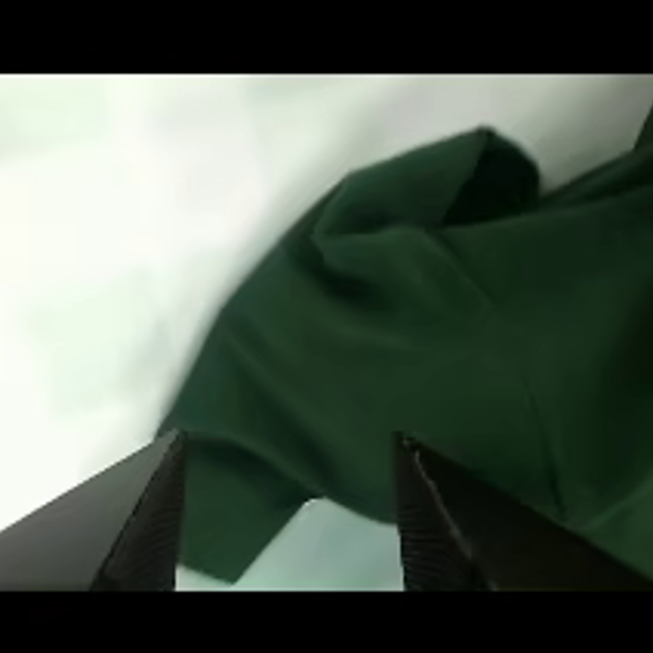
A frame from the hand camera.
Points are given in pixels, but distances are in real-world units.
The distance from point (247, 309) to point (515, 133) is 10.8 centimetres.
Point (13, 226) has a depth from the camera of 21.1 centimetres.
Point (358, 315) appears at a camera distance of 25.1 centimetres.
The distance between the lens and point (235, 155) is 22.4 centimetres.
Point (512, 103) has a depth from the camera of 24.9 centimetres.
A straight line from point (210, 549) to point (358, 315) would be 9.8 centimetres long.
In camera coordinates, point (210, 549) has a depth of 26.0 centimetres.
